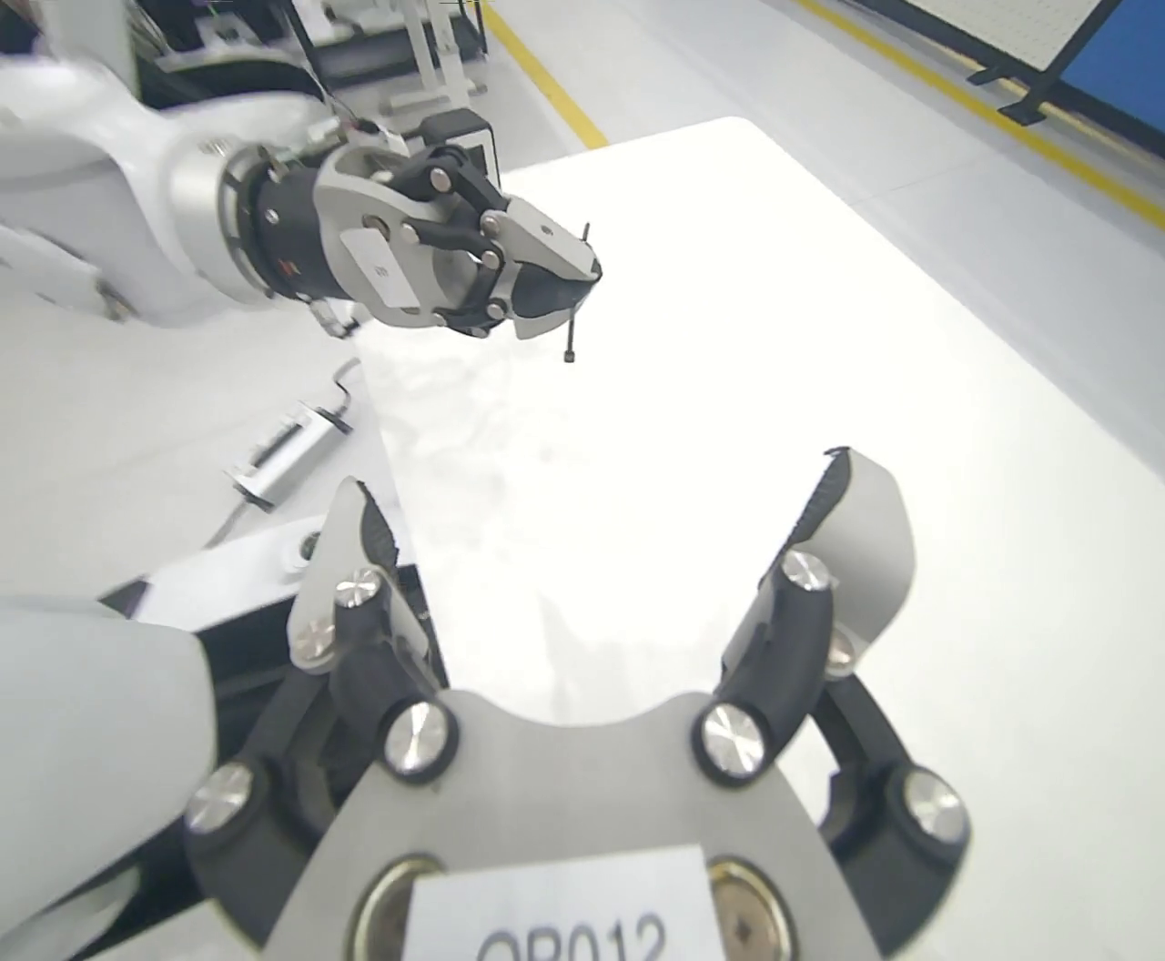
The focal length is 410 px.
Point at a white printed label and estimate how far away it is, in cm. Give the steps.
Position in the image: (644, 905)
Edge pixels: (410, 903), (712, 903)
Size in pixels = 712 - 410 = 302 px
True size ≈ 3.2 cm
Depth = focal length × true size / size in pixels = 410 × 3.2 / 302 = 4.3 cm
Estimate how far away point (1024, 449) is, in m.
0.342
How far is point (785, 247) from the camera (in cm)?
43.2
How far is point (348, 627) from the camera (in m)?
0.075
